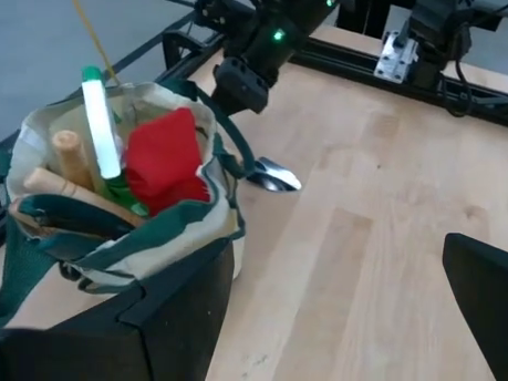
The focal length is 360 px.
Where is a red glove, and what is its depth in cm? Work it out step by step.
Position in the image: (163, 150)
Opposite edges: (126, 169), (201, 155)
Size in the image = √((201 − 126)² + (169 − 155)²) = 76 px
Actual size ≈ 5.5 cm
Distance from the camera = focal length × actual size / size in the image = 360 × 5.5 / 76 = 26.1 cm
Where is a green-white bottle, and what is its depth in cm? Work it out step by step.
Position in the image: (95, 114)
Opposite edges: (83, 78), (126, 207)
Size in the image = √((126 − 83)² + (207 − 78)²) = 136 px
Actual size ≈ 10.5 cm
Distance from the camera = focal length × actual size / size in the image = 360 × 10.5 / 136 = 27.8 cm
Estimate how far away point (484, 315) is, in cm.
8.7
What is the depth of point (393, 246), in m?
0.41
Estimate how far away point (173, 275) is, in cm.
7.8
